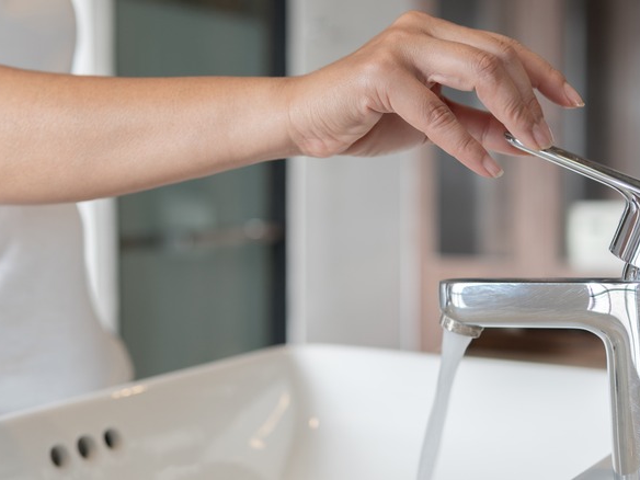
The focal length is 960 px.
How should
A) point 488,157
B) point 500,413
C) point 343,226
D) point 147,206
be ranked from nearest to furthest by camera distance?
point 488,157 < point 500,413 < point 147,206 < point 343,226

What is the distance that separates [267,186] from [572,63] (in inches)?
38.3

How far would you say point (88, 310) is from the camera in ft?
2.70

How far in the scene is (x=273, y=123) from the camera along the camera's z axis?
1.78ft

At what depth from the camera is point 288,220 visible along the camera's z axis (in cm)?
291

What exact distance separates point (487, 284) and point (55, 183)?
245 millimetres

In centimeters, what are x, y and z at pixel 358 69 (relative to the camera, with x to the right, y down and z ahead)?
(2, -9, 51)

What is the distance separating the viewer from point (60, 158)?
531mm

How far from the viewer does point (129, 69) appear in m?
2.43

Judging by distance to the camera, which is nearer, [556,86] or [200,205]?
[556,86]

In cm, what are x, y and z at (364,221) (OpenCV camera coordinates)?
(14, -6, 309)

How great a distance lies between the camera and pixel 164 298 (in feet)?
8.55

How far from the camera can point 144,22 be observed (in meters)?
2.47

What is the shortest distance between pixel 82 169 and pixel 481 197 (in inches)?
101

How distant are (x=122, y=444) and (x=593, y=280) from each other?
37 cm

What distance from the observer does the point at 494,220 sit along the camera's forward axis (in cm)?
300

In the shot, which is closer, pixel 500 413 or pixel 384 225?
pixel 500 413

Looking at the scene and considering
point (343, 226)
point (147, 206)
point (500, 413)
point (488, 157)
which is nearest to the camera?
point (488, 157)

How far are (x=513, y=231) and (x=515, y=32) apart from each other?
604 mm

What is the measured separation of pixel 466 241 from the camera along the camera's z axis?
308cm

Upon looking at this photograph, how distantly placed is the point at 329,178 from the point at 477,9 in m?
0.69

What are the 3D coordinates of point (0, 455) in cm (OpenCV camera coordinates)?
(-19, 13, 59)

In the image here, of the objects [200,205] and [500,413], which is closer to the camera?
[500,413]
